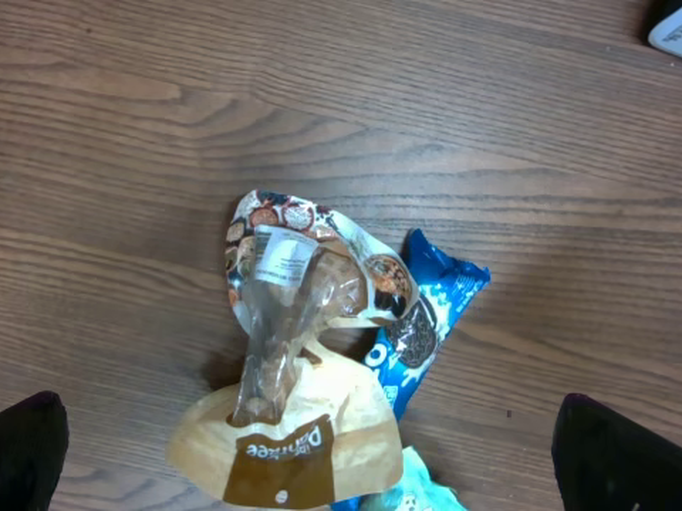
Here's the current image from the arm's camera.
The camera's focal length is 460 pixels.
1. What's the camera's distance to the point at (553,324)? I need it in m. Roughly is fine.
Depth: 0.35 m.
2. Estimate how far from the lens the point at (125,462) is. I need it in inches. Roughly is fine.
Looks like 13 in.
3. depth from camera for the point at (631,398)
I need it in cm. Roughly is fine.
About 36 cm.
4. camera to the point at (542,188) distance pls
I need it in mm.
The depth is 340 mm.
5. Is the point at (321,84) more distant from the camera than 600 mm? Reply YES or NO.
NO
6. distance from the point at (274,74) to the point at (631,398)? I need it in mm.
Best guess: 352 mm.
